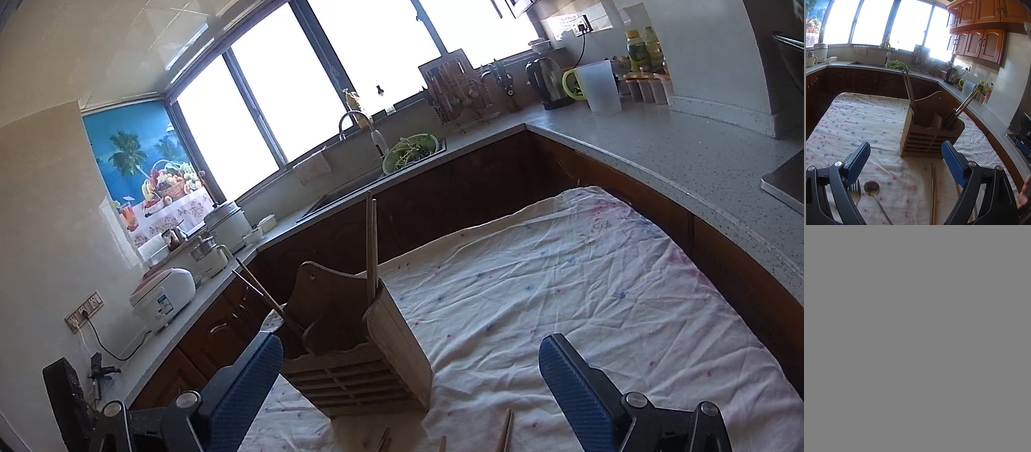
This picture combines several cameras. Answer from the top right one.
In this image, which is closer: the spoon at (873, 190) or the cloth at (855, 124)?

The spoon

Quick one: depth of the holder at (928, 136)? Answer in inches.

10.0 inches

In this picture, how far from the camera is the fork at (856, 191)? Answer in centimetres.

14.8 centimetres

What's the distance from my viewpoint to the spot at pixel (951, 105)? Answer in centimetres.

99.9 centimetres

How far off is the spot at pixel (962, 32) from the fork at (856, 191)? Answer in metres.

1.887 metres

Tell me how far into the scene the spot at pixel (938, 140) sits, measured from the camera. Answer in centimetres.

26.7 centimetres

